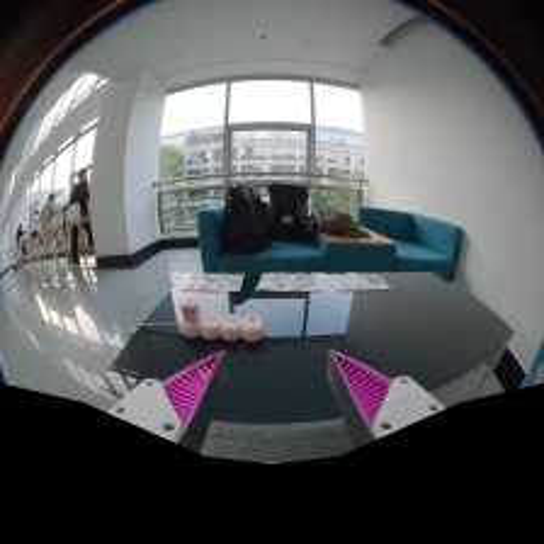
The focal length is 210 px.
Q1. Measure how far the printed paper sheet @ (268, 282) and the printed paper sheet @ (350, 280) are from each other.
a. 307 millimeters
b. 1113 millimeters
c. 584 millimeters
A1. a

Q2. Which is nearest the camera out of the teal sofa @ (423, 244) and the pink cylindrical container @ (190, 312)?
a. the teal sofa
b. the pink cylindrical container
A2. b

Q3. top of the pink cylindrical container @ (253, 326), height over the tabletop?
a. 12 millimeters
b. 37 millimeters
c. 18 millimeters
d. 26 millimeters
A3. b

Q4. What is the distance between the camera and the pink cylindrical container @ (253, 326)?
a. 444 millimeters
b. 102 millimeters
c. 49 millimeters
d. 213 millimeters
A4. a

